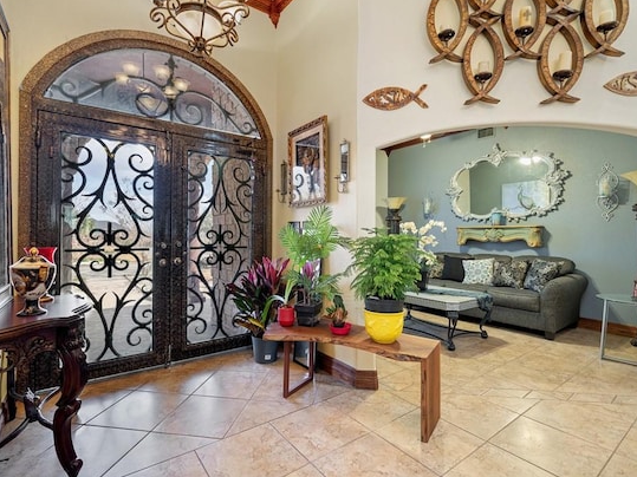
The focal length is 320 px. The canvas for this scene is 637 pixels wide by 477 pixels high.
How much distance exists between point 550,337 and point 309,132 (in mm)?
3778

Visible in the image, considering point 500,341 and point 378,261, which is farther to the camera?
point 500,341

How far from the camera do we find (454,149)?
242 inches

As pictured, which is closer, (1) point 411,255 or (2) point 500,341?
(1) point 411,255

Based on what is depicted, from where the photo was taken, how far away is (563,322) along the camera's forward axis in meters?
4.08

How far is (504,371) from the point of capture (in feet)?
10.0

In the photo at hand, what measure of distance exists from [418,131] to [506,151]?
3.62m

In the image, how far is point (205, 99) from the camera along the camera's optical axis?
3.34 metres

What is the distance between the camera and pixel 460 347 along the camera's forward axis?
371 cm

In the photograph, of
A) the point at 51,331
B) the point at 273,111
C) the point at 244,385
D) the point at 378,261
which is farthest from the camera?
the point at 273,111

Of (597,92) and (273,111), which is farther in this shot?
(273,111)

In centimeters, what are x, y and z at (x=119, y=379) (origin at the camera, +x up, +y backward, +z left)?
(-123, -281, 173)

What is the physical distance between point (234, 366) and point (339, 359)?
1042 millimetres

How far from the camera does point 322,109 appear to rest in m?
3.12

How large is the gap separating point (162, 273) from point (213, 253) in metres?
0.52

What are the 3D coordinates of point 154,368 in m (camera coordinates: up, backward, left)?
(-1.22, -3.01, 1.54)

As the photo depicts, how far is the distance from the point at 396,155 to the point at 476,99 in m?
4.89

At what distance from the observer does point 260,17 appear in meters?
3.65

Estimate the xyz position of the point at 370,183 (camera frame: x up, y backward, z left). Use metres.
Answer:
(0.46, -2.70, -0.43)

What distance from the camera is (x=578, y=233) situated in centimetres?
464

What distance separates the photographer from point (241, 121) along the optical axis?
11.7 feet

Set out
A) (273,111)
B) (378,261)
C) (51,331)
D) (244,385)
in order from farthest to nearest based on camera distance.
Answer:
(273,111)
(244,385)
(378,261)
(51,331)

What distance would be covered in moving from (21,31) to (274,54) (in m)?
2.27
